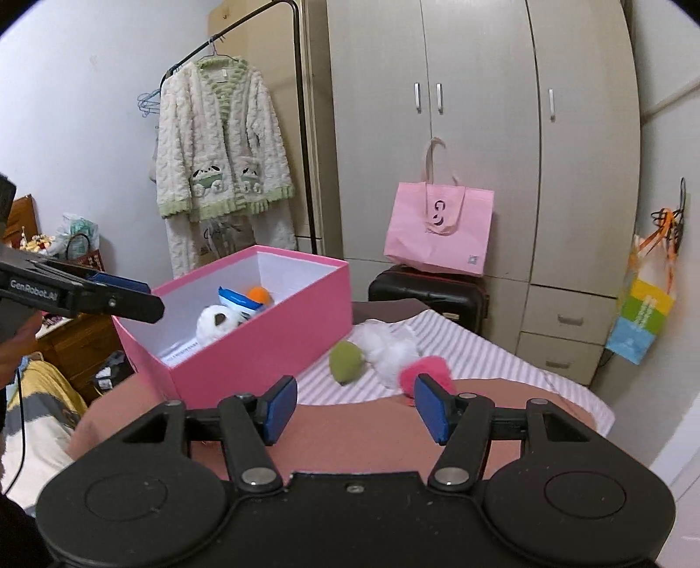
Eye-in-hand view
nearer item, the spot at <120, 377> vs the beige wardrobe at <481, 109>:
the beige wardrobe at <481, 109>
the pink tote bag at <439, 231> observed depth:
0.93 m
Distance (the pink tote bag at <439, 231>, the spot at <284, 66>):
1.00 m
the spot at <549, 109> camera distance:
0.71 m
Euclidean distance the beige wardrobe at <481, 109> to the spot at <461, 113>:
0.07 m
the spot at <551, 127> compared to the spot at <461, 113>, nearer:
the spot at <551, 127>
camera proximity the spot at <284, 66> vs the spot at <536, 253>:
the spot at <536, 253>
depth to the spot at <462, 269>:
0.90 m
